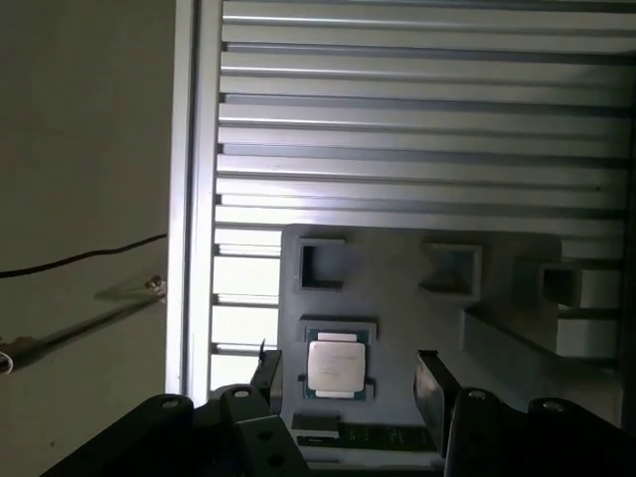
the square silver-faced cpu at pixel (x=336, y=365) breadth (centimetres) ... 4
